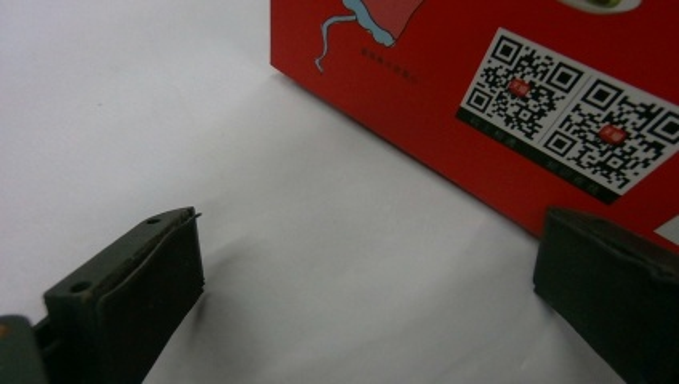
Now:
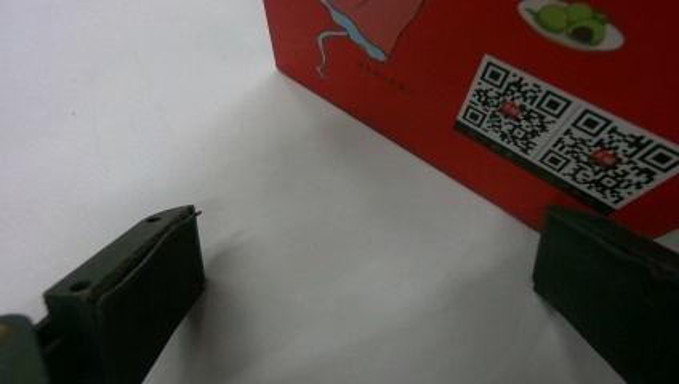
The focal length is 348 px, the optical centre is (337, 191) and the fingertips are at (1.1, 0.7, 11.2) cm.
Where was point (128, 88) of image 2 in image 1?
[150, 80]
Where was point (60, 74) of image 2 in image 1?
[84, 67]
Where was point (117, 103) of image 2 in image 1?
[140, 94]
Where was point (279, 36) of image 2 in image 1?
[279, 27]
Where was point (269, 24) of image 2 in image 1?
[272, 15]
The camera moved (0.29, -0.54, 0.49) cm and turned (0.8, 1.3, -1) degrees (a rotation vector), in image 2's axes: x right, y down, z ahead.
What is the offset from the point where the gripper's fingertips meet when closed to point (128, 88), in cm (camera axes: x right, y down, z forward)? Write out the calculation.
In image 1: (150, 80)
Lens distortion: small
Without the rotation = (150, 80) rotated by (-0.8, -1.3, 1) degrees = (143, 81)
Shift in x = 143 - 128 = 15 px
Pixels from centre = 143 - 337 = -194 px
Depth = (focal length * move right - pixels from centre * move ahead) / shift = (348 * 0.29 - (-194) * 0.49) / 15 = (100.92 - (-95.06)) / 15 = 195.98 / 15 = 13.1 cm
Right of the camera = (x - centre x) * depth / focal length = (128 - 337) * 13.1 / 348 = -7.9 cm
Down from the camera = (y - centre y) * depth / focal length = (88 - 191) * 13.1 / 348 = -3.9 cm
Offset = (right, down, depth) - fingertips = (-7.9, -3.9, 13.1) - (1.1, 0.7, 11.2) = (-9.0, -4.6, 1.9) cm
Is that point where the fingertips would close? no
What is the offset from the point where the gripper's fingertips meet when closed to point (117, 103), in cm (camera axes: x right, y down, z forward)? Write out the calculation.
In image 1: (140, 94)
Lens distortion: small
Without the rotation = (140, 94) rotated by (-0.8, -1.3, 1) degrees = (132, 94)
Shift in x = 132 - 117 = 15 px
Pixels from centre = 132 - 337 = -205 px
Depth = (focal length * move right - pixels from centre * move ahead) / shift = (348 * 0.29 - (-205) * 0.49) / 15 = (100.92 - (-100.45)) / 15 = 201.37 / 15 = 13.4 cm
Right of the camera = (x - centre x) * depth / focal length = (117 - 337) * 13.4 / 348 = -8.5 cm
Down from the camera = (y - centre y) * depth / focal length = (103 - 191) * 13.4 / 348 = -3.4 cm
Offset = (right, down, depth) - fingertips = (-8.5, -3.4, 13.4) - (1.1, 0.7, 11.2) = (-9.6, -4.1, 2.2) cm
Is that point where the fingertips would close? no
